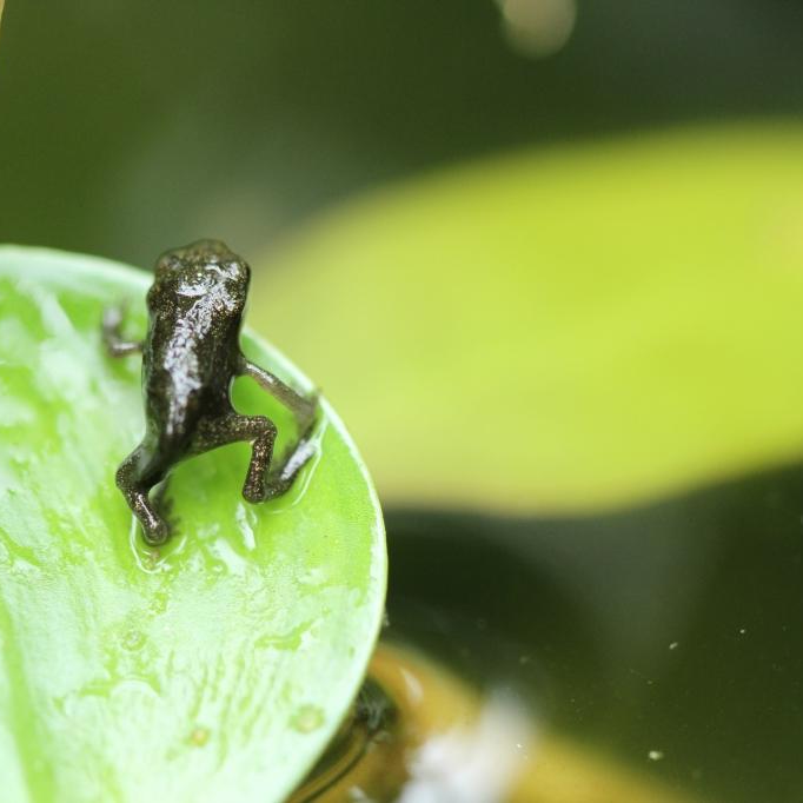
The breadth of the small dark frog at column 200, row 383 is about 9 mm.
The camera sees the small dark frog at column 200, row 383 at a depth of 84 mm.
